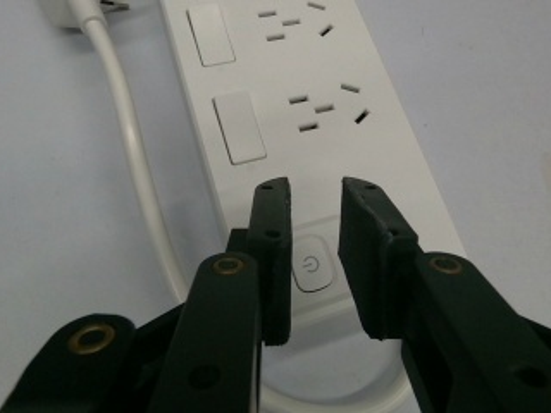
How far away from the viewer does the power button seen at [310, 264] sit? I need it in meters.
Roughly 0.128 meters

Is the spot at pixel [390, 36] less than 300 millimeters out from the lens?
Yes

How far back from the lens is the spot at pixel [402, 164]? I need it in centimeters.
Roughly 14.6 centimeters

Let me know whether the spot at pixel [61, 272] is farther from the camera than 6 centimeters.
Yes

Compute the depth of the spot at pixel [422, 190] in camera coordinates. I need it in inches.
Roughly 5.6 inches

